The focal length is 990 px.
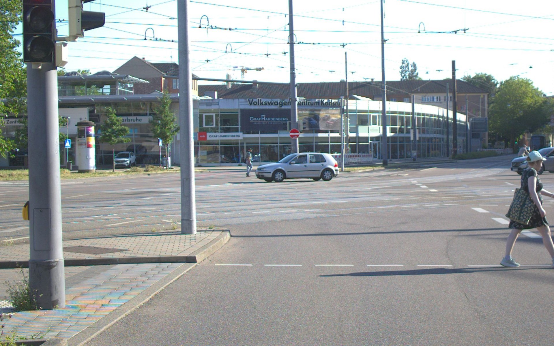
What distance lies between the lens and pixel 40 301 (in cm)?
937

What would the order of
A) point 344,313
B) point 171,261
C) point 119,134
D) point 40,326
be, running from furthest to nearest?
point 119,134
point 171,261
point 344,313
point 40,326

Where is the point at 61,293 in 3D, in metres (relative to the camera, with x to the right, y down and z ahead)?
(-2.04, 1.18, 9.46)

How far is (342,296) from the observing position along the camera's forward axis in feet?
34.7

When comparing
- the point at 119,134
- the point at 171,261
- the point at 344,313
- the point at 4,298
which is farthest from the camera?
the point at 119,134

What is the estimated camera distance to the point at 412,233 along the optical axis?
61.7 feet

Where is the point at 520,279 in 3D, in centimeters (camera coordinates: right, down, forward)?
(306, 137, 1231)

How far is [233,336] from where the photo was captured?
835cm

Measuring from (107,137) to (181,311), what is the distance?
220 ft

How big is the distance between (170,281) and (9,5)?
2807 inches

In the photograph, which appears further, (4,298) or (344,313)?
(4,298)

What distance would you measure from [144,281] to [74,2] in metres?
3.65

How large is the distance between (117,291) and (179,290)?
0.67m

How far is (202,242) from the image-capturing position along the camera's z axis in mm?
15455

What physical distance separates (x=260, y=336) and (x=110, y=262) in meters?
5.44

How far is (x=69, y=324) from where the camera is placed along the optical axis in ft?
28.4

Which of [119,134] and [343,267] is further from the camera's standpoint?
[119,134]

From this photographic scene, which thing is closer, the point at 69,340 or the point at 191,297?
the point at 69,340

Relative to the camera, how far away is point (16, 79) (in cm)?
7608

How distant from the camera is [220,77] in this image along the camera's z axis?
195 ft

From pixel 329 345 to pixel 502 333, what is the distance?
1.65m

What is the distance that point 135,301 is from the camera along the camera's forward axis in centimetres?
1004

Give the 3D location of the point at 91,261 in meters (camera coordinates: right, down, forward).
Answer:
(-2.47, 1.23, 13.25)
